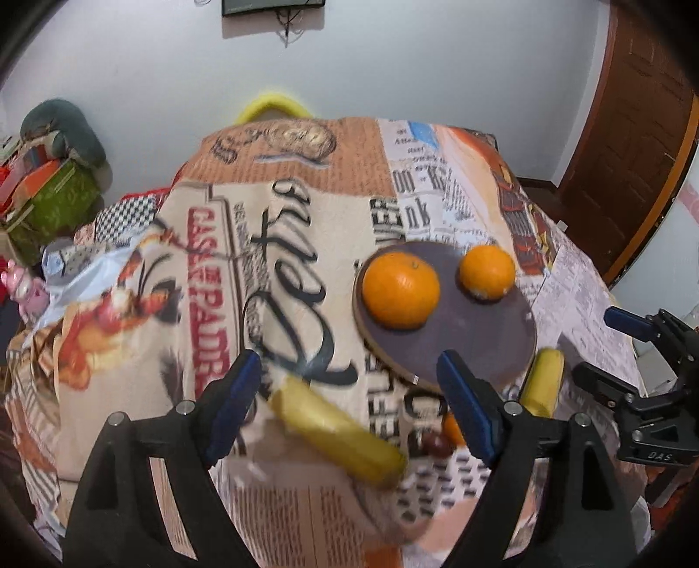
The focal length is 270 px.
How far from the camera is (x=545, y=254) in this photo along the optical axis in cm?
32.4

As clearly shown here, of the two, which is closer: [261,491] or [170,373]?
[261,491]

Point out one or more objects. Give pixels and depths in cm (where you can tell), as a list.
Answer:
- dark round plate [472,344]: 23.3 cm
- yellow banana [335,430]: 15.8 cm
- small orange fruit [451,430]
- dark reddish fruit [433,444]: 16.6 cm
- wooden door [641,131]
- newspaper-print cloth [284,271]: 26.4 cm

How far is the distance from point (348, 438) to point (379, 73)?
4.319 feet

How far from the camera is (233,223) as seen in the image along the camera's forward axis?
309 millimetres

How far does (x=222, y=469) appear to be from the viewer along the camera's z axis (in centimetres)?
14.7

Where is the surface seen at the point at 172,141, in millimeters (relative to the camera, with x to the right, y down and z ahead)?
(-824, -653, 922)

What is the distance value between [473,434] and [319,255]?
0.255 metres

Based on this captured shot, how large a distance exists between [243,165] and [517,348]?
422 mm

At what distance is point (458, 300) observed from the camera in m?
0.267

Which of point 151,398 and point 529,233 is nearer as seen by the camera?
point 151,398

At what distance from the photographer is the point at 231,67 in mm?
765

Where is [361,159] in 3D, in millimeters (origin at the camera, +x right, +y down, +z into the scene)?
(19, -209, 424)

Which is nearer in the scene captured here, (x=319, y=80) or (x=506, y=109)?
(x=319, y=80)

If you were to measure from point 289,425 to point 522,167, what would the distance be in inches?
83.30

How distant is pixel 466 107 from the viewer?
113.6 cm

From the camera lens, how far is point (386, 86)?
1003mm

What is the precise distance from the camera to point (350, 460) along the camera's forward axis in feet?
0.485
